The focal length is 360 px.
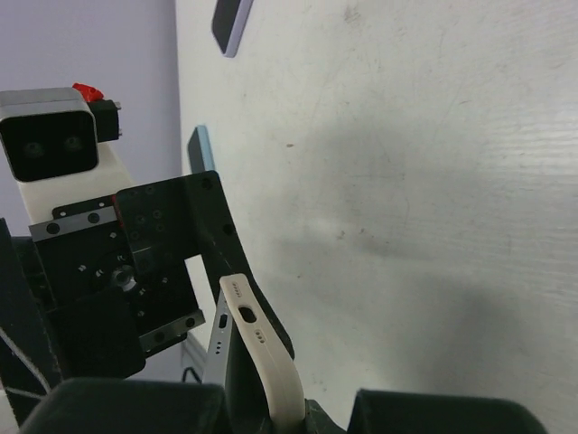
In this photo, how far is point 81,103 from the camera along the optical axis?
177 millimetres

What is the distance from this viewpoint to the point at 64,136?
18.2 cm

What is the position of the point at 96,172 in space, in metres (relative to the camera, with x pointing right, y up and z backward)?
(-0.109, 0.025, -0.202)

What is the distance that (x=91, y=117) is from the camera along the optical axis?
0.18 meters

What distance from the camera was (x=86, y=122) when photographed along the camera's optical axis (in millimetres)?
180

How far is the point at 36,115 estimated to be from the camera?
166mm

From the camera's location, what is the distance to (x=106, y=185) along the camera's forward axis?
0.665 feet

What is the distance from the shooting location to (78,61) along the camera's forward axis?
1.615 feet

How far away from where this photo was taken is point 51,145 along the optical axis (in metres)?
0.18

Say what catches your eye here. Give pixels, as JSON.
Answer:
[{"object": "phone case", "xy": [264, 362]}]

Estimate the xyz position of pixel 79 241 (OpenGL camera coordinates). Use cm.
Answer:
(-10.6, -1.3, -18.1)
